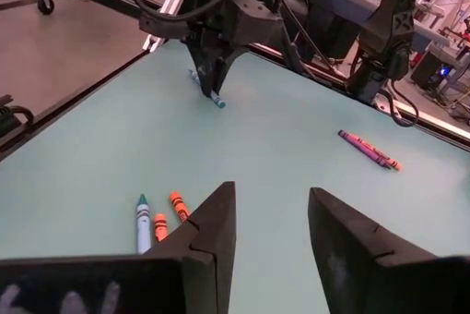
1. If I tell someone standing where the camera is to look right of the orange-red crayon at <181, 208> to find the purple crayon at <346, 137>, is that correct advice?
yes
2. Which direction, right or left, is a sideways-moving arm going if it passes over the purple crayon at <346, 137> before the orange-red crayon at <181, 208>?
left
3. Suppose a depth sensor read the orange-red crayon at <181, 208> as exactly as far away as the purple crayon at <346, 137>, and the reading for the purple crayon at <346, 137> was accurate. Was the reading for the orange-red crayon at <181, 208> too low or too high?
too high
